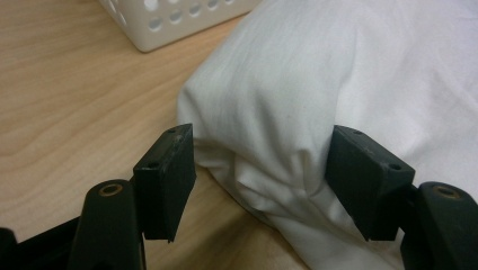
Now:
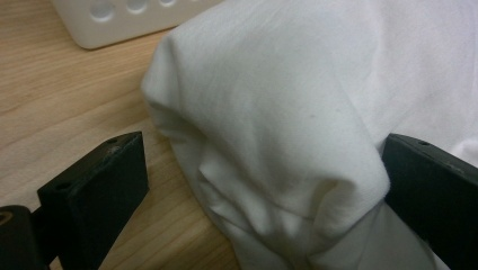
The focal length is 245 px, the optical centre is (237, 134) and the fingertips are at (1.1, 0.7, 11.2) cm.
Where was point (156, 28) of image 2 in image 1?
[189, 33]
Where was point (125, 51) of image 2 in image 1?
[170, 51]
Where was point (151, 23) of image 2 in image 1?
[187, 29]
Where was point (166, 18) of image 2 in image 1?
[197, 25]
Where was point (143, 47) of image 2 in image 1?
[182, 47]
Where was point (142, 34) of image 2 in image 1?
[182, 37]
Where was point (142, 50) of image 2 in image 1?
[181, 49]
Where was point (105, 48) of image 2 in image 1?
[156, 50]
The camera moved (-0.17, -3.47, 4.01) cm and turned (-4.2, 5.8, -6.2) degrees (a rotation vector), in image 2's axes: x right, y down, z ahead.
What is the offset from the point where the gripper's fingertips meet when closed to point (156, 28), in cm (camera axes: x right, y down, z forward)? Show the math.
Same point in image 1: (189, 33)
Lens distortion: small
With the camera's turn undone = (189, 33) rotated by (4.2, -5.8, 6.2) degrees = (173, 2)
Disparity in y = 2 - 28 = -26 px
Pixels from centre = 2 - 134 = -132 px
Depth = (focal length * move down - pixels from centre * move ahead) / disparity = (245 * (-3.47) - (-132) * 4.01) / (-26) = (-850.15 - (-529.32)) / (-26) = -320.83 / (-26) = 12.3 cm
Right of the camera = (x - centre x) * depth / focal length = (156 - 237) * 12.3 / 245 = -4.1 cm
Down from the camera = (y - centre y) * depth / focal length = (28 - 134) * 12.3 / 245 = -5.3 cm
From the fingertips = (right, down, depth) - fingertips = (-4.1, -5.3, 12.3) - (1.1, 0.7, 11.2) = (-5.2, -6.0, 1.1) cm
Between the fingers? no
